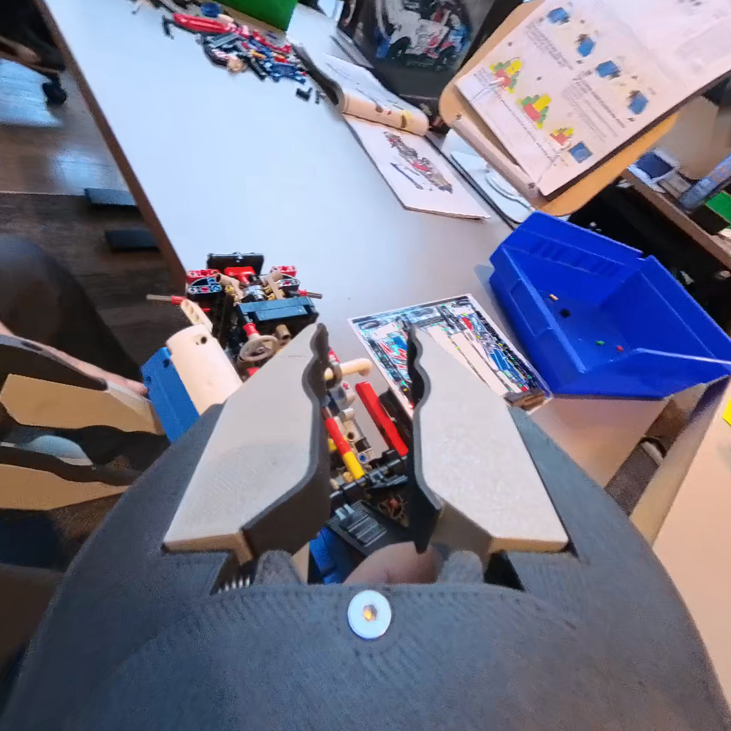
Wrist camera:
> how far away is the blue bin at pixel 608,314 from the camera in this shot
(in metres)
0.612 metres
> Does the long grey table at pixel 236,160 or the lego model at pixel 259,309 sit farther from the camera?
The long grey table
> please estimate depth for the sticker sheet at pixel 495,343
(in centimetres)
42.5 centimetres
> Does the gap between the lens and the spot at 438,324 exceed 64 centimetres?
No
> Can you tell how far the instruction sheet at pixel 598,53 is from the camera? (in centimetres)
58.0 centimetres
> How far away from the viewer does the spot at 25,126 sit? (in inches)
47.9 inches
